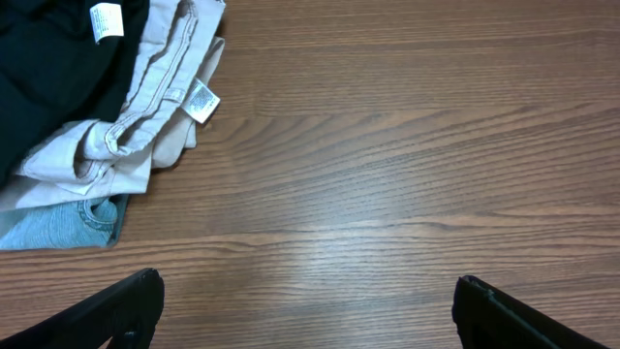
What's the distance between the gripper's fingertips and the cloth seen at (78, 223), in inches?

approx 9.9 inches

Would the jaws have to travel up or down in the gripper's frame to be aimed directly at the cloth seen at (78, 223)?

In the gripper's frame, pointing straight at the cloth seen at (78, 223) requires the gripper to move down.

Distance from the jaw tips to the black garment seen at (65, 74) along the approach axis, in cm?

Approx. 17.8 centimetres.

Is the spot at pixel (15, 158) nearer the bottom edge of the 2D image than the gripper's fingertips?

No.

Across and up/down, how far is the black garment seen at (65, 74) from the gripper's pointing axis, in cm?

Shift 18.9 centimetres to the left and 3.7 centimetres up.

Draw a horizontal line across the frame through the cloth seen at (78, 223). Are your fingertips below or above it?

In the frame, the fingertips are below the cloth seen at (78, 223).

